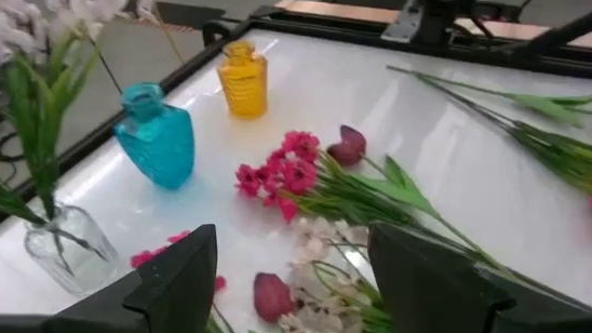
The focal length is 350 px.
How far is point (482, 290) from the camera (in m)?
0.063
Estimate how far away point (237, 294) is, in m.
0.346
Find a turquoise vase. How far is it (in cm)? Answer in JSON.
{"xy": [155, 135], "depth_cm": 38.9}
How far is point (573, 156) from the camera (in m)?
0.399
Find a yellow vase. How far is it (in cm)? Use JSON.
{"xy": [241, 70], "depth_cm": 50.5}
